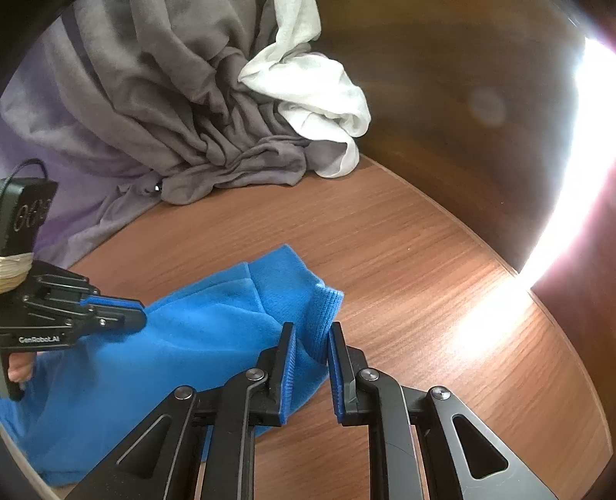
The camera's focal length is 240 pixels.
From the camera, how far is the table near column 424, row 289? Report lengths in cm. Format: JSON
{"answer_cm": 15.0}
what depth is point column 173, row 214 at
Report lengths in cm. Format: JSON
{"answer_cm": 27.9}
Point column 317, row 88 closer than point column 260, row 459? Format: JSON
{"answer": false}
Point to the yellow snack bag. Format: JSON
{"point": null}
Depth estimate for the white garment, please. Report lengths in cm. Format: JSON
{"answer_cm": 19.8}
